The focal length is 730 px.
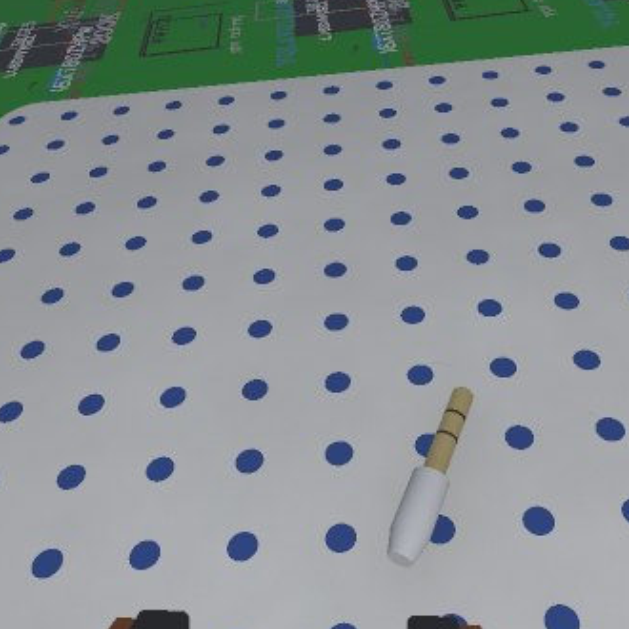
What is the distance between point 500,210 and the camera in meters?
0.273

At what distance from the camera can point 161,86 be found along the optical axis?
377 millimetres

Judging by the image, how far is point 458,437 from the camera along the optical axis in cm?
20.0

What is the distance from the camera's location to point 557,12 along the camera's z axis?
384 mm

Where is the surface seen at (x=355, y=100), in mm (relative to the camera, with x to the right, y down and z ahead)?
(20, -101, 342)

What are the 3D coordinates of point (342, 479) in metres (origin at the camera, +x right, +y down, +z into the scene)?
(0.008, 0.045, 0.203)

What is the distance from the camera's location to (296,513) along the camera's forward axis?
0.198 m

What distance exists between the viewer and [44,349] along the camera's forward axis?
0.254 metres

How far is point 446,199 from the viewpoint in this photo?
28.2cm

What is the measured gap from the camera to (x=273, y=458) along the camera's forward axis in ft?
0.692
